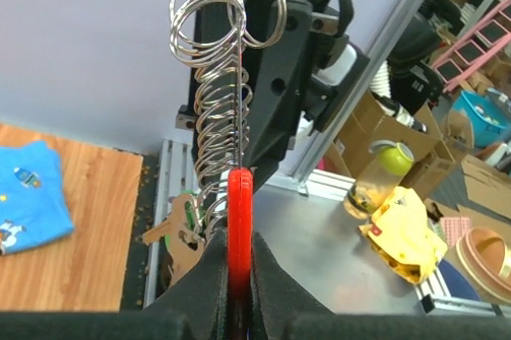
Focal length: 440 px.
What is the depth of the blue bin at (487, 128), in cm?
325.0
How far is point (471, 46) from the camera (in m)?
3.77
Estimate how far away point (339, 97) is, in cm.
62.2
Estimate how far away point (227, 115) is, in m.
0.16
